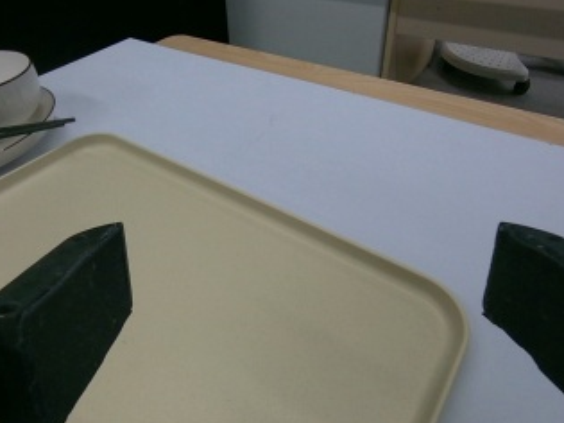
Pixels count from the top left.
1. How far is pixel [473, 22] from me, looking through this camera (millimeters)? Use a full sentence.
Seen from the camera, pixel [473, 22] lies at a depth of 1235 mm.
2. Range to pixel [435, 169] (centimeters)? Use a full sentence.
Along the camera's viewing axis, pixel [435, 169] is 33.9 cm out.
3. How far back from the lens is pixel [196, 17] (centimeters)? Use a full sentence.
Measured from the camera, pixel [196, 17] is 126.8 cm away.
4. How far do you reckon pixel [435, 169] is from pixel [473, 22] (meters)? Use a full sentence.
The estimated distance from pixel [473, 22] to pixel [435, 169] is 1.156 m.
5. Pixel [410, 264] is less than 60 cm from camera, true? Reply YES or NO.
YES
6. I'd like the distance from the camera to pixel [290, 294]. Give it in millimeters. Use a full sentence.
The distance between the lens and pixel [290, 294] is 245 mm.
